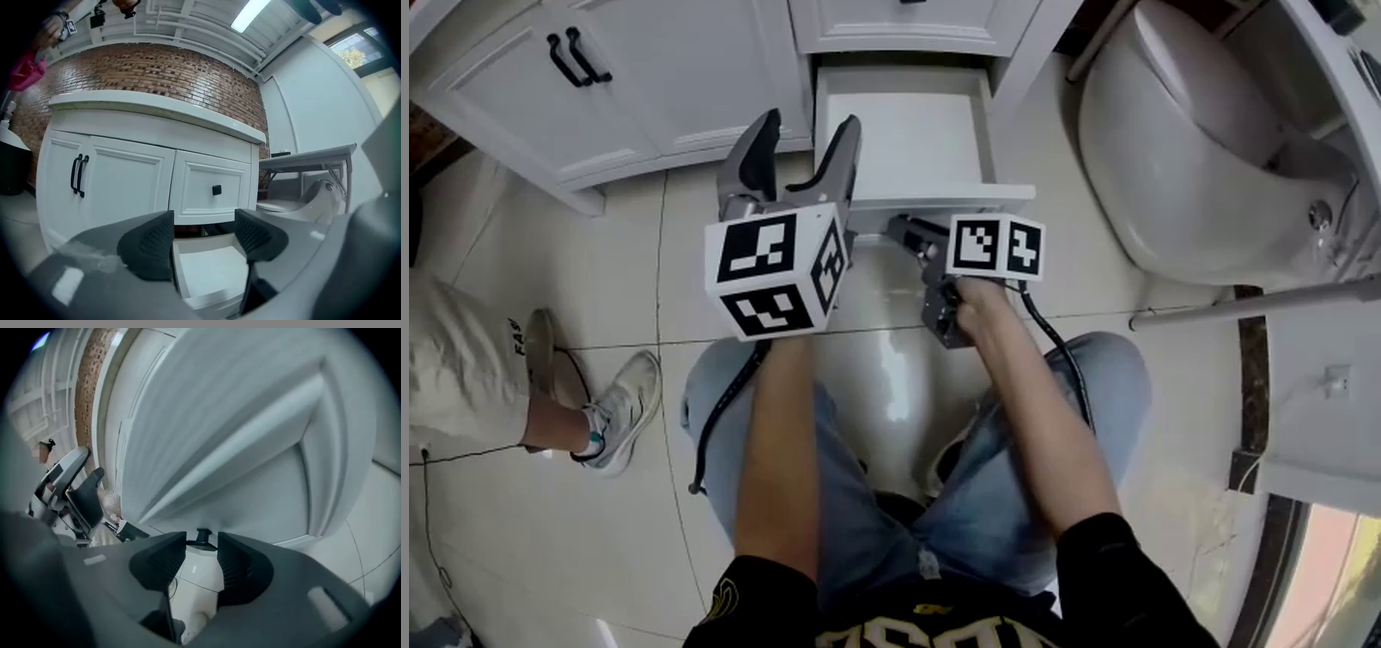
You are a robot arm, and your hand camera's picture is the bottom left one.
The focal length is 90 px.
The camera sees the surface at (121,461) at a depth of 36 centimetres.
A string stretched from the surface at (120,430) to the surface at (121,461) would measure 16 centimetres.
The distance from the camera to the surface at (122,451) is 31 centimetres.
